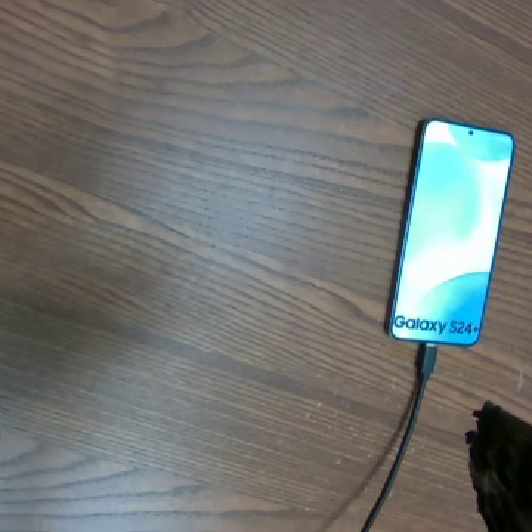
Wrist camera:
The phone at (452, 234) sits 13.5 inches from the camera.
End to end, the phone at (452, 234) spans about 6.1 inches.
